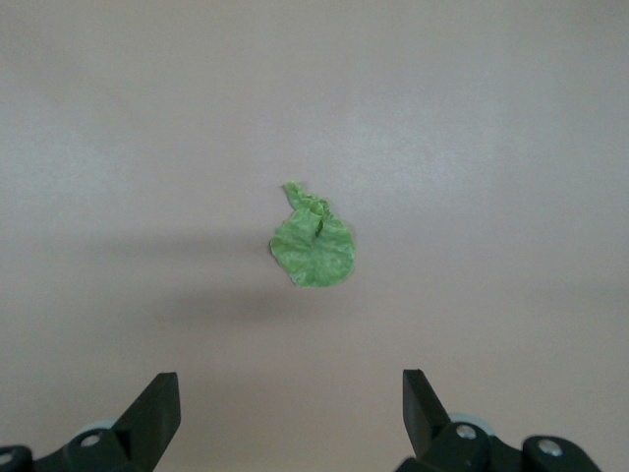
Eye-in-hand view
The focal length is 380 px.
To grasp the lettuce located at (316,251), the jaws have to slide right.
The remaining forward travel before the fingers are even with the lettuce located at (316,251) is 35.3 centimetres.
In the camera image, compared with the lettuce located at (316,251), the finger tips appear lower.
